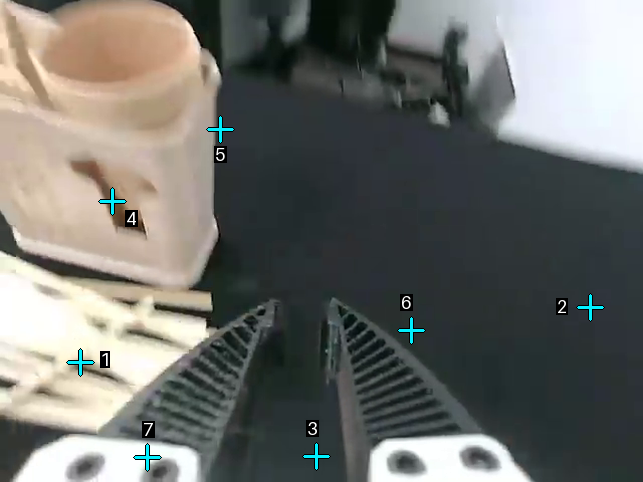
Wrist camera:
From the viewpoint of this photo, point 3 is 28.9 centimetres away.
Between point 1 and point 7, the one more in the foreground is point 7.
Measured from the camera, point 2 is 37.4 centimetres away.
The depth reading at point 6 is 34.1 centimetres.
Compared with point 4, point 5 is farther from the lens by 12.4 centimetres.
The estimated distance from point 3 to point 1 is 16.2 centimetres.
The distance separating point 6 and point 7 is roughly 28.6 centimetres.
